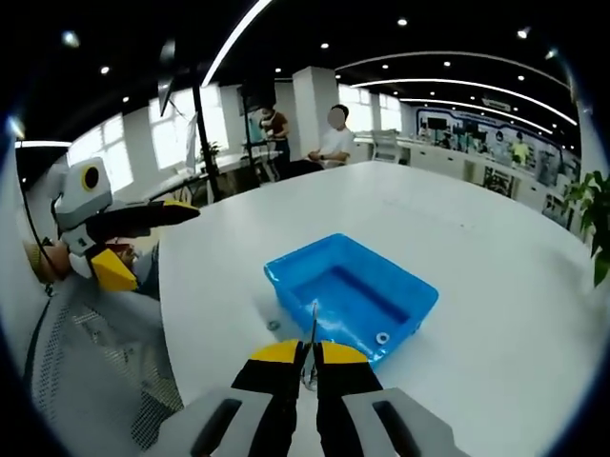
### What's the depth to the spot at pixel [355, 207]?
501 millimetres

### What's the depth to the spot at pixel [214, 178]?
811 millimetres

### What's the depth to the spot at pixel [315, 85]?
2926 millimetres

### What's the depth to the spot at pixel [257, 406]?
46 millimetres

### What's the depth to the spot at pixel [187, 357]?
181 millimetres

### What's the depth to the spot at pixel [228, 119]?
3511 millimetres

